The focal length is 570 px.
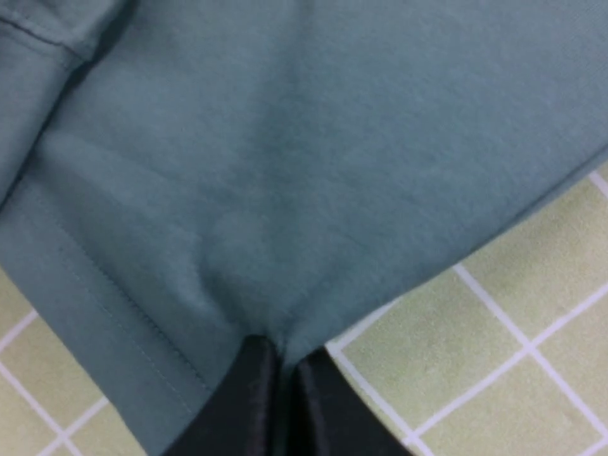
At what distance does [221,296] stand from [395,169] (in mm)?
60

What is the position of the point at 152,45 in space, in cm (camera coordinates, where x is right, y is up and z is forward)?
(-4.4, 5.3, 16.5)

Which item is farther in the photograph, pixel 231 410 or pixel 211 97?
pixel 211 97

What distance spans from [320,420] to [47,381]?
0.487ft

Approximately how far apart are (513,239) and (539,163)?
0.034 meters

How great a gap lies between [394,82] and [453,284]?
68 millimetres

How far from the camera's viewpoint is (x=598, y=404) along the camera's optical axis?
191mm

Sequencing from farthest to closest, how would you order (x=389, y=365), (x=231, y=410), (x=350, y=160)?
(x=389, y=365) → (x=350, y=160) → (x=231, y=410)

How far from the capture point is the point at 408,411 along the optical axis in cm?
19.3

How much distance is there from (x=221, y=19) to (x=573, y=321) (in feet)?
0.471

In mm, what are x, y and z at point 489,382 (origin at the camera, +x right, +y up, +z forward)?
(60, -51, 190)

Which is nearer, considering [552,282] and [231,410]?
[231,410]

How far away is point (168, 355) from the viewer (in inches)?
6.52

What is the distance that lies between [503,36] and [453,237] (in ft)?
0.186

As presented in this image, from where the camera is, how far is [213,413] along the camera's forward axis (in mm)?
84

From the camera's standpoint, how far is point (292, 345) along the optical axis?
0.108m

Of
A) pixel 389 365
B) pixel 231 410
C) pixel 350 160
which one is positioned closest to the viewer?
pixel 231 410

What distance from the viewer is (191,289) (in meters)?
0.159

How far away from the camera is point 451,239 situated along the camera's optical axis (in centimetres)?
15.9

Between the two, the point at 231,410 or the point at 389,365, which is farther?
the point at 389,365

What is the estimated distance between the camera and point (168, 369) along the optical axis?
0.166 metres

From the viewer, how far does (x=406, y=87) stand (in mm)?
162

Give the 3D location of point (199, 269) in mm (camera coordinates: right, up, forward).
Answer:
(-30, -12, 161)
